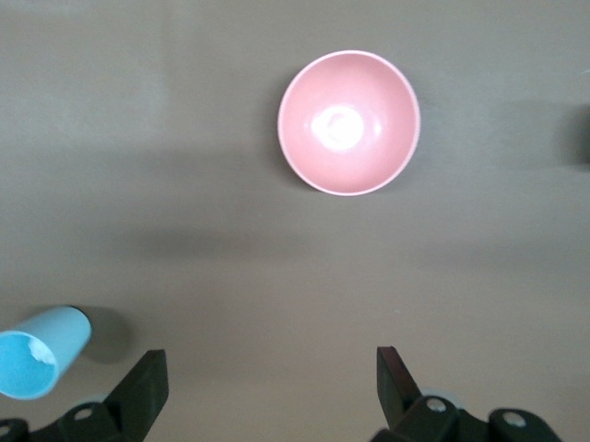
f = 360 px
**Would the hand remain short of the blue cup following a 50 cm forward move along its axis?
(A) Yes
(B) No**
B

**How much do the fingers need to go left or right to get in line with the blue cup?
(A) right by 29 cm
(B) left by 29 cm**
B

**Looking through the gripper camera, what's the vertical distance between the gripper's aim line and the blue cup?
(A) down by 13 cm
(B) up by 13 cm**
A

